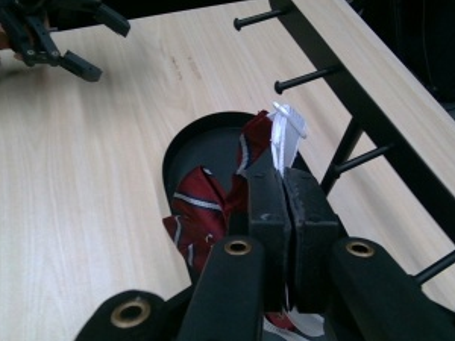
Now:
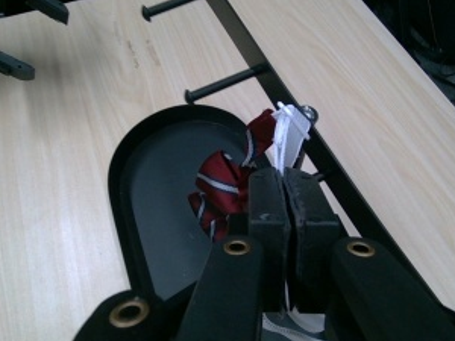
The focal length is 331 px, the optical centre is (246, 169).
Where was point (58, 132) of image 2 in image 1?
[110, 131]
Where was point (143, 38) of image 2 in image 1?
[185, 55]
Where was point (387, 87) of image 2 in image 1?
[401, 108]
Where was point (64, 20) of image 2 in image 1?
[124, 34]
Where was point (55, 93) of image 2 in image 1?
[107, 97]
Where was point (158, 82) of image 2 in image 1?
[200, 93]
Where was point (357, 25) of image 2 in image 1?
[373, 55]
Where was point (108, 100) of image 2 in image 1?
[155, 106]
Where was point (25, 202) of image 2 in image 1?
[81, 190]
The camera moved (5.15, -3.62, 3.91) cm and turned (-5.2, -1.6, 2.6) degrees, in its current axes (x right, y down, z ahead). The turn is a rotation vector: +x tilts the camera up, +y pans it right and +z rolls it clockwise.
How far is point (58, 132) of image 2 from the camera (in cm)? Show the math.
Same point in image 1: (110, 131)
Lens distortion: small
Corrected for the turn = (110, 131) rotated by (5.2, 1.6, -2.6) degrees = (117, 107)
Shift in x = 117 − 58 = 59 px
Pixels from centre = 117 − 246 = -129 px
Depth = (focal length × move right − pixels from centre × move ahead) / shift = (331 × 5.15 − (-129) × 3.91) / 59 = (1704.65 − (-504.39)) / 59 = 2209.04 / 59 = 37.4 cm
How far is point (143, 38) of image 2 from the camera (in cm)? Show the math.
Same point in image 1: (185, 55)
Lens distortion: small
Corrected for the turn = (185, 55) rotated by (5.2, 1.6, -2.6) degrees = (187, 24)
Shift in x = 187 − 143 = 44 px
Pixels from centre = 187 − 246 = -59 px
Depth = (focal length × move right − pixels from centre × move ahead) / shift = (331 × 5.15 − (-59) × 3.91) / 44 = (1704.65 − (-230.69)) / 44 = 1935.34 / 44 = 44.0 cm
